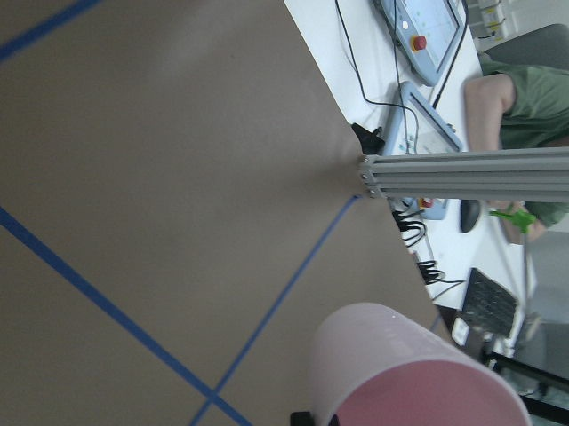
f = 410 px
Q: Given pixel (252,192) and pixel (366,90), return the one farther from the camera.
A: Comparing pixel (366,90) and pixel (252,192), the more distant object is pixel (366,90).
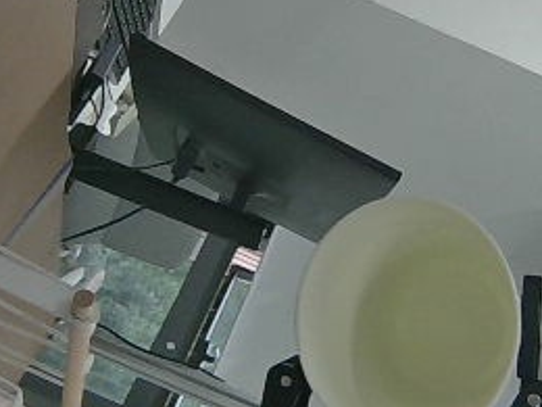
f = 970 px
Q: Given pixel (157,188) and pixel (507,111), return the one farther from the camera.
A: Comparing pixel (507,111) and pixel (157,188), the more distant object is pixel (507,111).
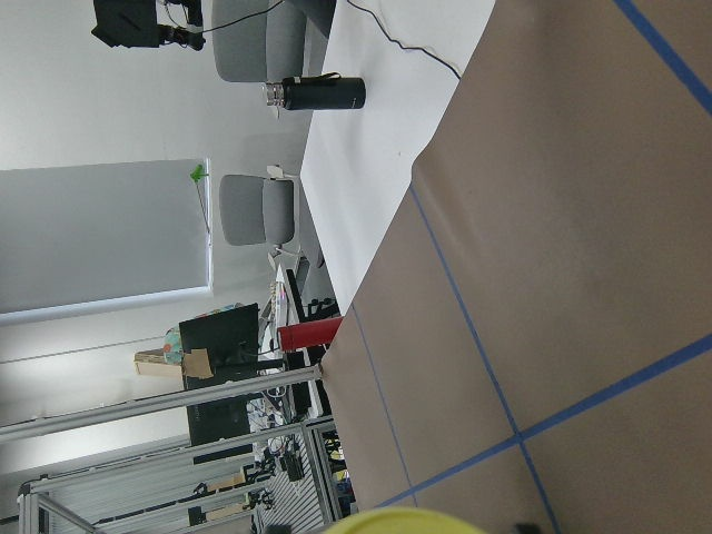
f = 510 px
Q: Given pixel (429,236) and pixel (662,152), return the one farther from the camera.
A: Comparing pixel (662,152) and pixel (429,236), the more distant object is pixel (429,236).
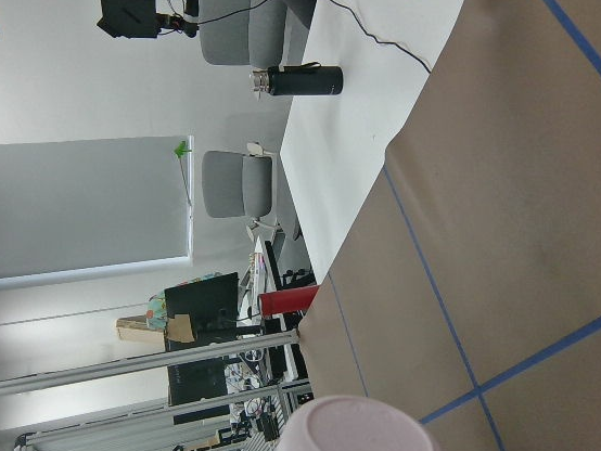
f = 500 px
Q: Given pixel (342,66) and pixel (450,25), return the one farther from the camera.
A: Comparing pixel (450,25) and pixel (342,66), the more distant object is pixel (342,66).
